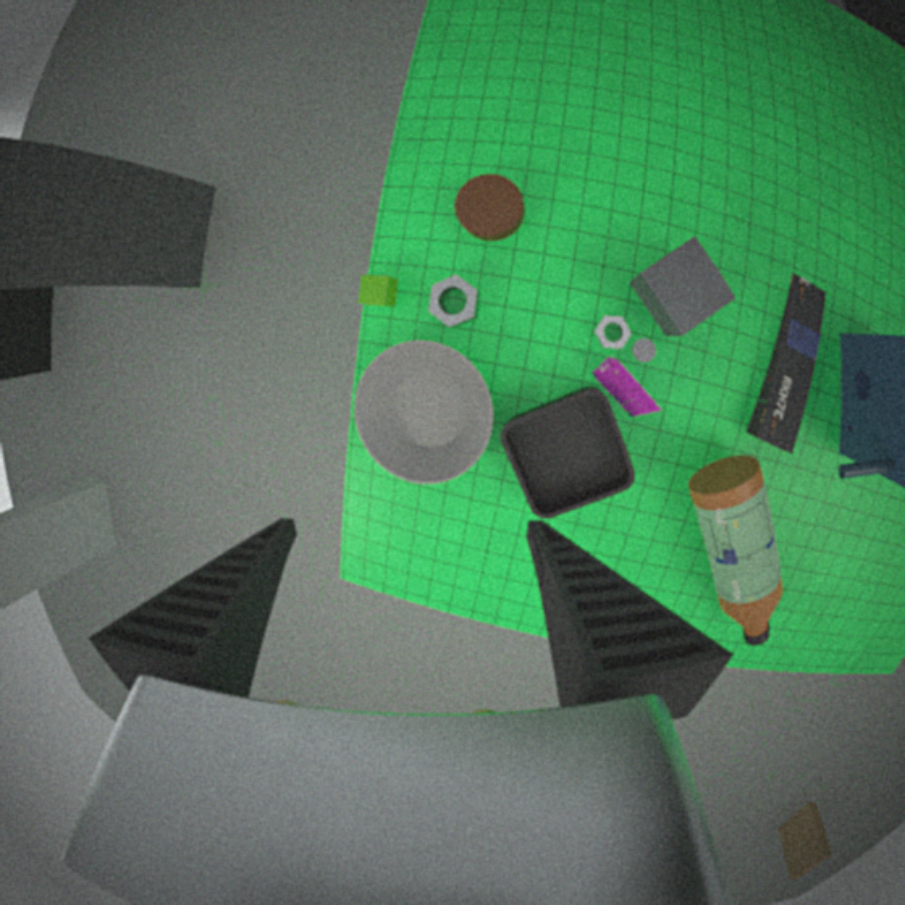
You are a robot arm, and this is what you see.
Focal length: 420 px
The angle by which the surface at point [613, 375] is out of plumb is 22°.
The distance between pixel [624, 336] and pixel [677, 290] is 6 cm.
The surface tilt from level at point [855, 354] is 90°.
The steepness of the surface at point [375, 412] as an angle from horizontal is 46°.
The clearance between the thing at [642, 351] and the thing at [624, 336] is 1 cm.
